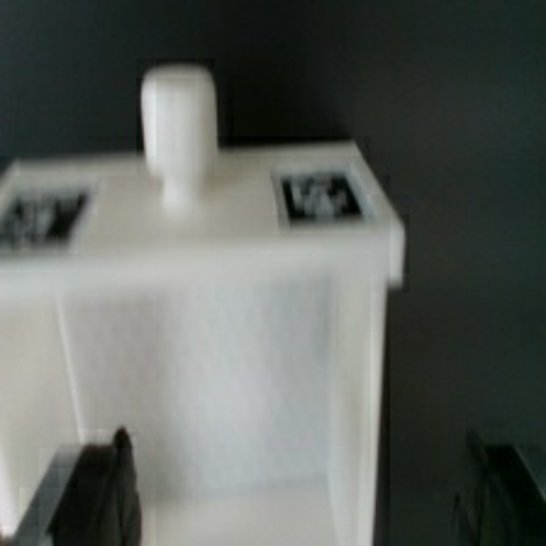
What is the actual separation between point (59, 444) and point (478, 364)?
0.531 feet

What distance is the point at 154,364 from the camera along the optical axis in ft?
0.470

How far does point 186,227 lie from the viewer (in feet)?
0.324

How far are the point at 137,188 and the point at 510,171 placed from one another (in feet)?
0.428

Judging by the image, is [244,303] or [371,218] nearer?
[371,218]

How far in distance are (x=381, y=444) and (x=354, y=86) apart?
0.289 feet

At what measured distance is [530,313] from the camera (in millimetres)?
159

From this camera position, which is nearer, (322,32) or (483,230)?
(322,32)

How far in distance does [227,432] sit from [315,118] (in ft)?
0.253

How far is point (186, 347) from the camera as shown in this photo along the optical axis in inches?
5.63

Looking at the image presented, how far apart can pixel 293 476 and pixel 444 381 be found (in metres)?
0.067

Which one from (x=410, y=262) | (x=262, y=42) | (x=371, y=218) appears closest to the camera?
(x=371, y=218)

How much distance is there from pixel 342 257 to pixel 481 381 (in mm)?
103

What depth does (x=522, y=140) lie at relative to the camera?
0.460 feet

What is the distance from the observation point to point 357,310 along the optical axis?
0.112m

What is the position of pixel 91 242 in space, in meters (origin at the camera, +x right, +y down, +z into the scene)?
(-0.045, -0.004, 0.095)

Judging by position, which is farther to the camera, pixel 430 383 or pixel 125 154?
pixel 430 383

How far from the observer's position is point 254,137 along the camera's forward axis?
0.130 m

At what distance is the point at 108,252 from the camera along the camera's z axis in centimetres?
9.2

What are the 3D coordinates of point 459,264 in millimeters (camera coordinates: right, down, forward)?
(71, -1, 150)

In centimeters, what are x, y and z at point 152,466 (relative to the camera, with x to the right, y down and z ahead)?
(-5.0, 4.5, 15.4)

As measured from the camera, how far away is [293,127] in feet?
0.427

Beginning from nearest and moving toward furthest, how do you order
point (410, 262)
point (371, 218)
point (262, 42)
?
point (371, 218), point (262, 42), point (410, 262)
